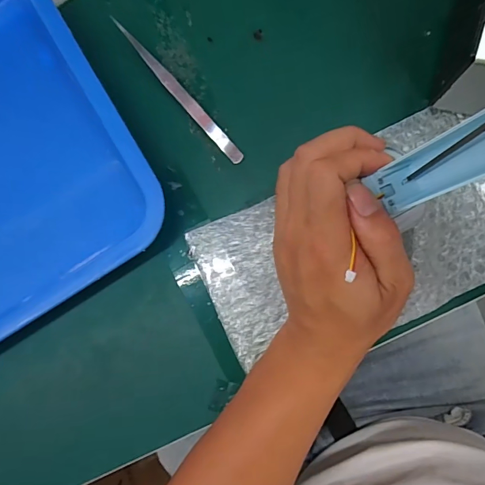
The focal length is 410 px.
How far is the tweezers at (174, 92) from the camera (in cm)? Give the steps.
Edge pixels: (110, 15), (240, 162)
Real size across the view ≈ 14.6 cm
Size in pixels = √((240 − 110)² + (162 − 15)²) = 196 px
Depth = focal length × real size ÷ size in pixels = 410 × 14.6 ÷ 196 = 30.5 cm
